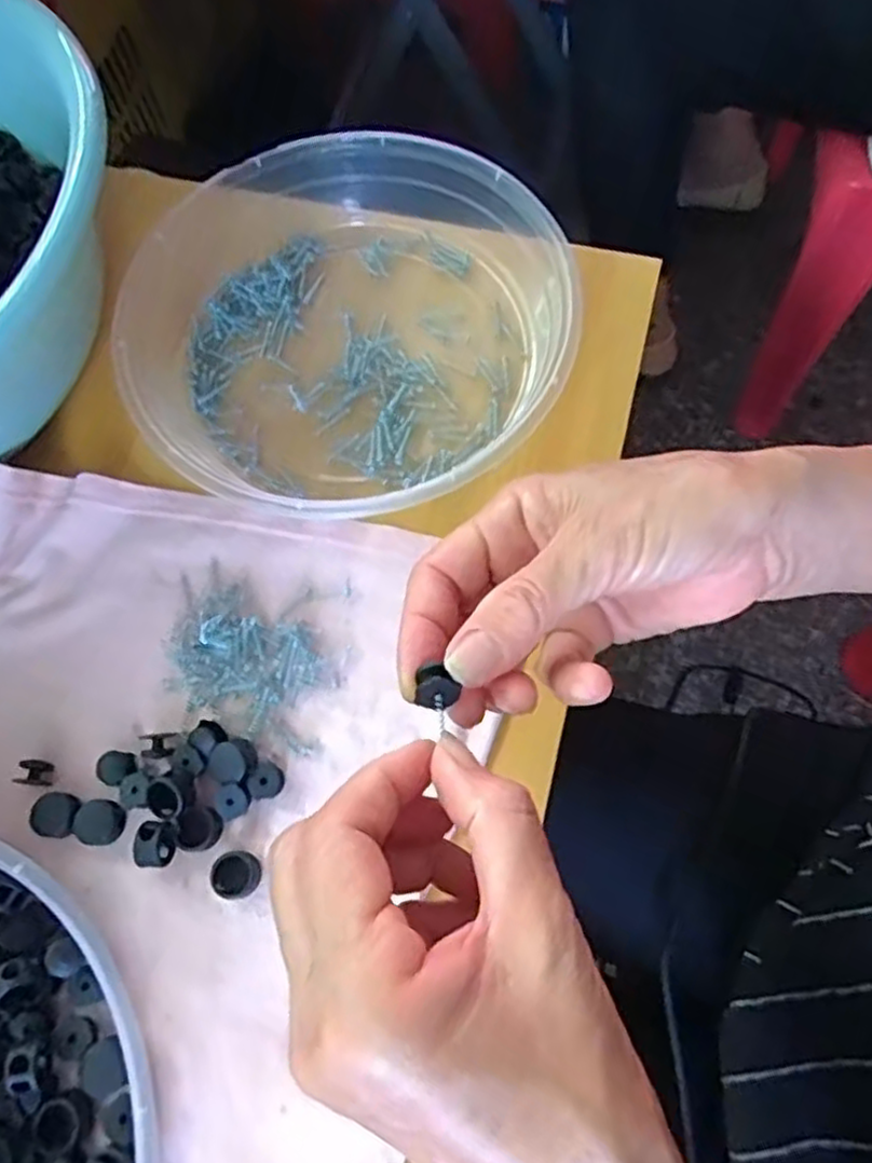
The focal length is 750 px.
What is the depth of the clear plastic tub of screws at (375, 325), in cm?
35.1
